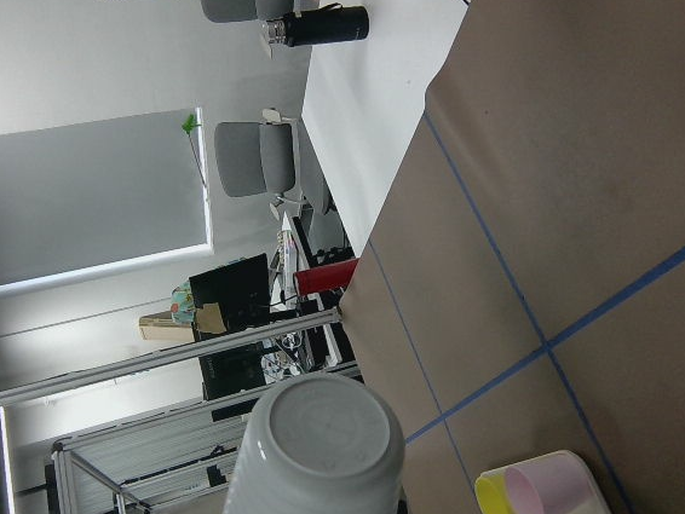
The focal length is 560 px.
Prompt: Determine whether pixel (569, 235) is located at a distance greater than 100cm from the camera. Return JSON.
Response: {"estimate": false}

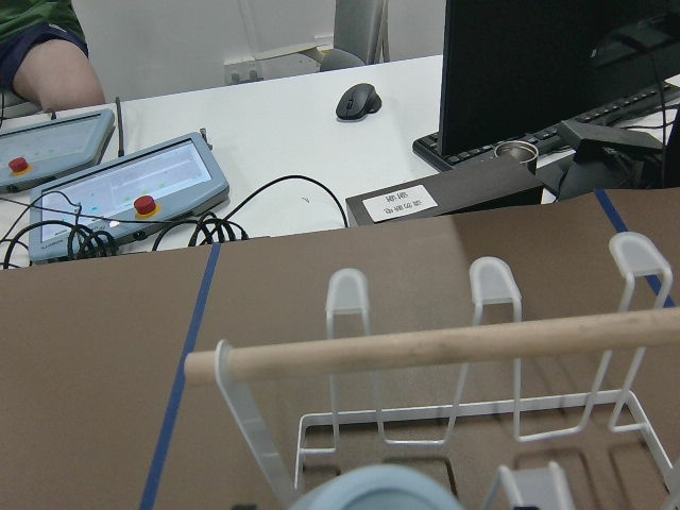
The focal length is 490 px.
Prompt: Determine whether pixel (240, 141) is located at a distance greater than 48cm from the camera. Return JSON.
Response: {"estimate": true}

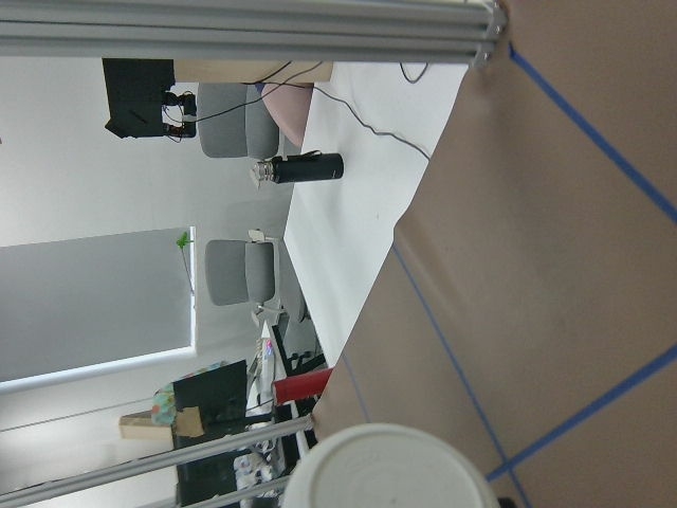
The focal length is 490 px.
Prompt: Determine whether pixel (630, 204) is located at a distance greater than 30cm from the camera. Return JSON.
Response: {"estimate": true}

